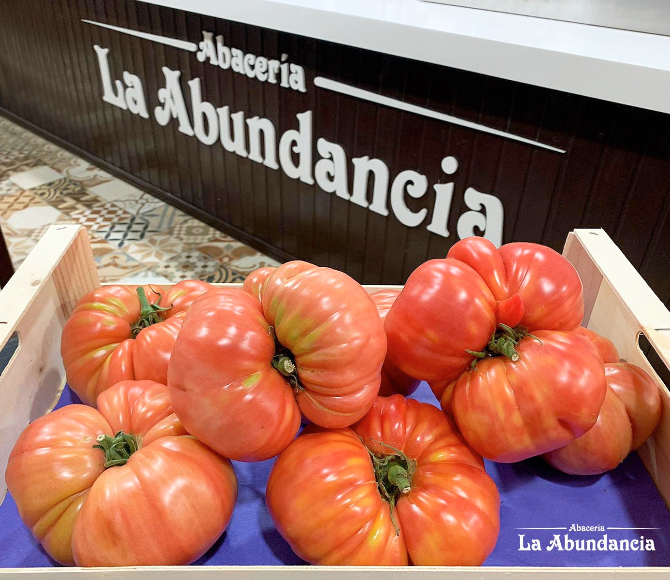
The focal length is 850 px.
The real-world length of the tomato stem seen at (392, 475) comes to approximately 5 centimeters.
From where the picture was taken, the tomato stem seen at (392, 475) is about 44 centimeters away.
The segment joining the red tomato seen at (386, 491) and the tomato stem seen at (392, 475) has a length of 1 centimeter.
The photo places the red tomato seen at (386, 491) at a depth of 44 centimeters.
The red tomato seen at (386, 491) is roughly 12 centimeters across.
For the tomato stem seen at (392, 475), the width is 2 centimeters.
